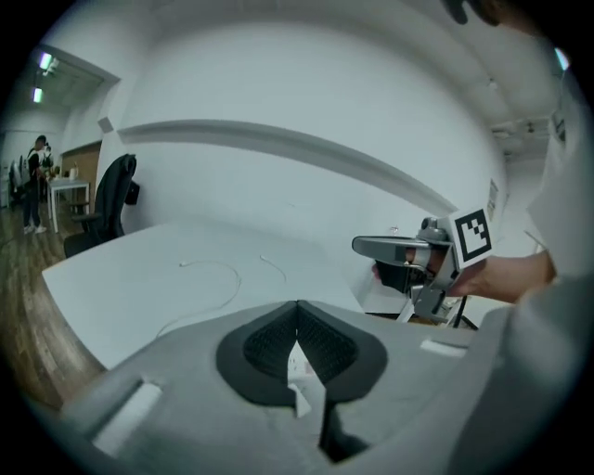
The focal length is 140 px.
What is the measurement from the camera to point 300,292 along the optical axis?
1.507 ft

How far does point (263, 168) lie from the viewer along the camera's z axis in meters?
1.038

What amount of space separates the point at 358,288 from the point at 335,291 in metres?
0.958

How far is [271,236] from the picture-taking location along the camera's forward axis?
98.9 centimetres

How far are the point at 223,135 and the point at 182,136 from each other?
0.474 meters

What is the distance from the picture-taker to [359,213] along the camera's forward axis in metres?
1.114

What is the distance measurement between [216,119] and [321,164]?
2.927ft

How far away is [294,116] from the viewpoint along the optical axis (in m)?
0.796

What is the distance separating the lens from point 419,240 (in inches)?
6.22

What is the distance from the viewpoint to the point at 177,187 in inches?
41.86

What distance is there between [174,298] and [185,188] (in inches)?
48.51

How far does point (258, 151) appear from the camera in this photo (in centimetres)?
100.5

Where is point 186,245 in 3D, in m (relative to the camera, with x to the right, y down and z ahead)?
(-0.489, 0.045, 0.525)

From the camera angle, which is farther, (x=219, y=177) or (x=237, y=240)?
(x=219, y=177)

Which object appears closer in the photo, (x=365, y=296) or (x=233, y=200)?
(x=233, y=200)

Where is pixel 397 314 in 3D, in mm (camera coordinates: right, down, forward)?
(1285, 1005, 1414)

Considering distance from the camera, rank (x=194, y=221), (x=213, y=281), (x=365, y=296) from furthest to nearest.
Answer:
(x=365, y=296)
(x=194, y=221)
(x=213, y=281)

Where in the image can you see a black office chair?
(110, 194)
